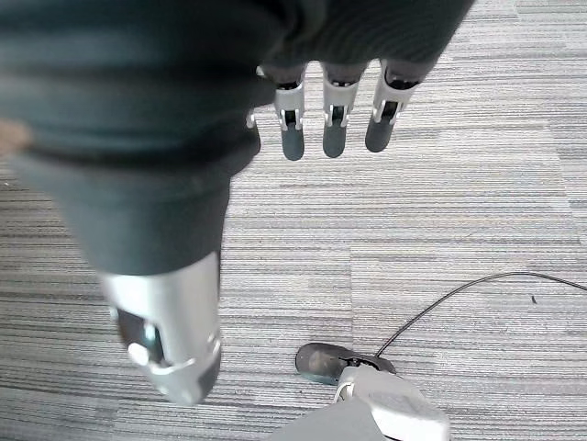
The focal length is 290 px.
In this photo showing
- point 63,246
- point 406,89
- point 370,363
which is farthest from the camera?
point 63,246

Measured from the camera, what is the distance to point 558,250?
53.3cm

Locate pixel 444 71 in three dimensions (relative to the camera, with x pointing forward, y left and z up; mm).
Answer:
(667, -377, 374)

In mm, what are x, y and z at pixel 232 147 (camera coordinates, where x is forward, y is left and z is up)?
(63, 10, 19)

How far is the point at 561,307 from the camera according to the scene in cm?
50.7

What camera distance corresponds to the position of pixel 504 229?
55.4 centimetres

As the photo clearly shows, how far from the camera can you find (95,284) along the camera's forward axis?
2.000 ft

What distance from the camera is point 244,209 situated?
625 mm

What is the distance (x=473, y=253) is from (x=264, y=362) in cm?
44.2

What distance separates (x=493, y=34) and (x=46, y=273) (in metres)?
1.153

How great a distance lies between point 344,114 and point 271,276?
441 mm

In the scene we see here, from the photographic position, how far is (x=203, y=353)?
83 millimetres

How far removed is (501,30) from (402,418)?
87.9 centimetres

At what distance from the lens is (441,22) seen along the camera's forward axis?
0.070m

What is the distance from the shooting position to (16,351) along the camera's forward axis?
58.8 centimetres

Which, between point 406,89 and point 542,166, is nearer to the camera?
point 406,89

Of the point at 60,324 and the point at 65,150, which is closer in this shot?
the point at 65,150

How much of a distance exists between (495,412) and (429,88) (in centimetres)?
64.8

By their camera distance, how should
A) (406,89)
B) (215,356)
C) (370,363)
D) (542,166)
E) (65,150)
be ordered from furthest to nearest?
(542,166) → (370,363) → (406,89) → (215,356) → (65,150)

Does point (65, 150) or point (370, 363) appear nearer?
point (65, 150)

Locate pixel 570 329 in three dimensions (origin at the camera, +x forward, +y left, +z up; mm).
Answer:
(495, -502, -163)

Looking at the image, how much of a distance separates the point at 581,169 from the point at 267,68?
0.760m

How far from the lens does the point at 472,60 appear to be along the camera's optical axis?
2.183 feet
